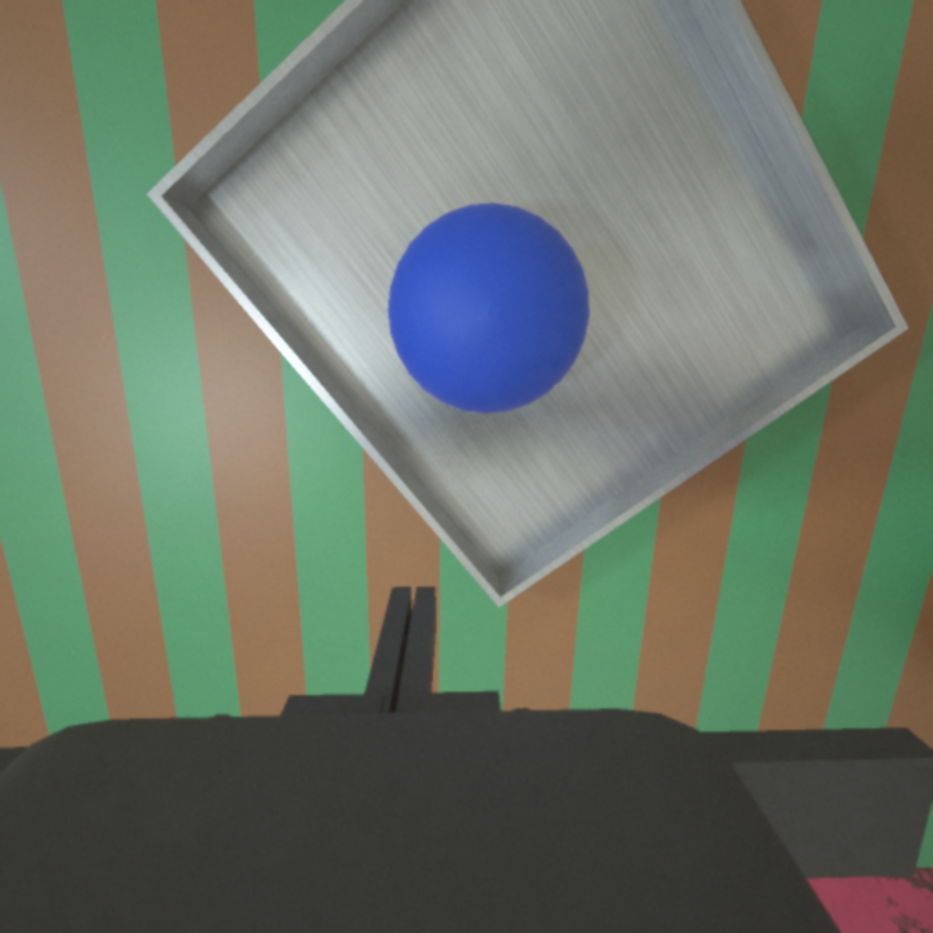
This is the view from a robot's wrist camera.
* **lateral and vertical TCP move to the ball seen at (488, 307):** right 0.02 m, up 0.07 m
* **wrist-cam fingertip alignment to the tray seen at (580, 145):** right 0.05 m, up 0.12 m
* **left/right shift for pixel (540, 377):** right 0.03 m
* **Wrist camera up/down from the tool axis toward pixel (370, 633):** down
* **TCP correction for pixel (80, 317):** left 0.12 m, up 0.07 m
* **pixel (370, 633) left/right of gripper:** left
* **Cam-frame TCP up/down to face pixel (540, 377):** up
